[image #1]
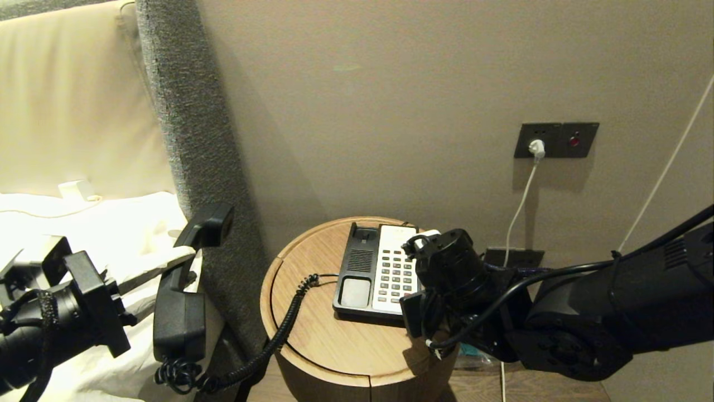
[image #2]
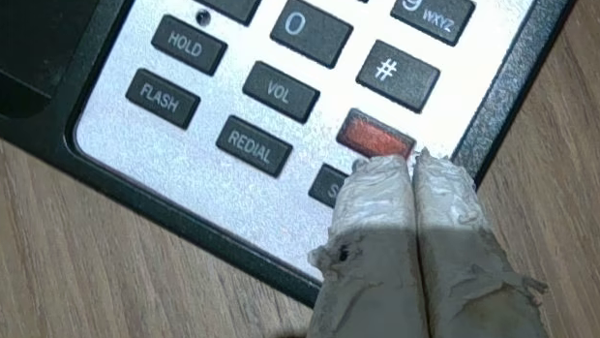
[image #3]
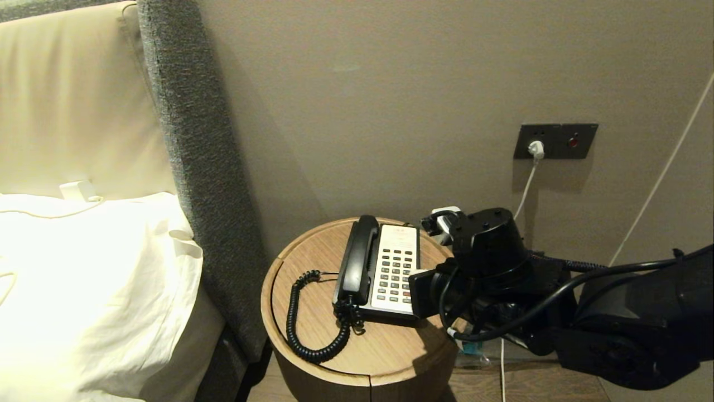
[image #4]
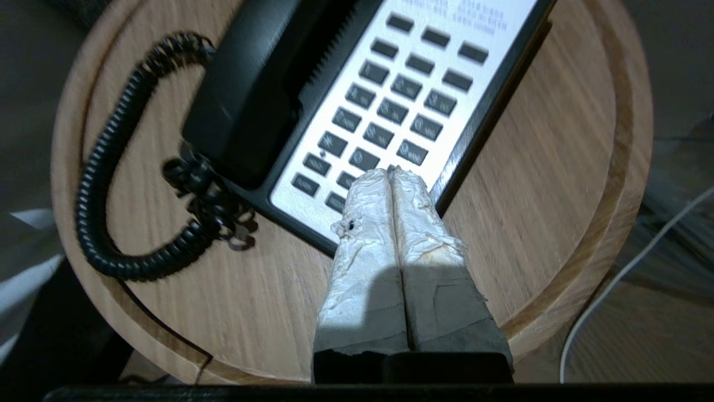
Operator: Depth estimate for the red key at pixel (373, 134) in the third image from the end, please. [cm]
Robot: The camera is 13.0 cm from the red key at pixel (373, 134) in the third image from the end.
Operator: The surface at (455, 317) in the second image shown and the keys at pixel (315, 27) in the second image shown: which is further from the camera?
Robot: Probably the keys at pixel (315, 27) in the second image shown.
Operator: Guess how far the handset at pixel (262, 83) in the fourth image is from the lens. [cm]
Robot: 17.4 cm.
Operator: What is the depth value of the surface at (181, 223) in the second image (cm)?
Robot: The surface at (181, 223) in the second image sits about 13.6 cm away.
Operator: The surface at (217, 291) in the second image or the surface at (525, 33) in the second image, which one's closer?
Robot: Looks like the surface at (525, 33) in the second image.
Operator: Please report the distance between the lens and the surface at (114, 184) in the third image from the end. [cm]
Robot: Looks like 13.8 cm.
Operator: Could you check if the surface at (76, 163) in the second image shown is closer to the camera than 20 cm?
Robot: Yep
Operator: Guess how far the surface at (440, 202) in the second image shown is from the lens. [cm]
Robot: Approximately 9.9 cm.
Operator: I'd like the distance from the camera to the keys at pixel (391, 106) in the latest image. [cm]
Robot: Around 19.1 cm.
